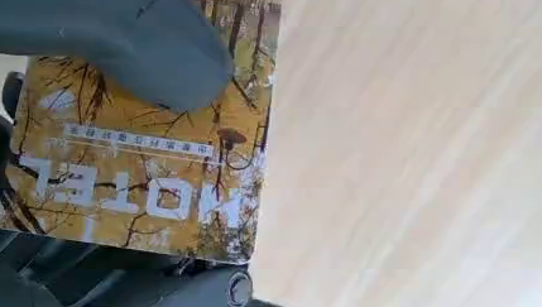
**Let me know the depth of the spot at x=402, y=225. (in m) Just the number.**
0.302

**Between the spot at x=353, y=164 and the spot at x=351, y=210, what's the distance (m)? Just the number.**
0.026

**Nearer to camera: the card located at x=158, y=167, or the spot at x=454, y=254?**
card located at x=158, y=167

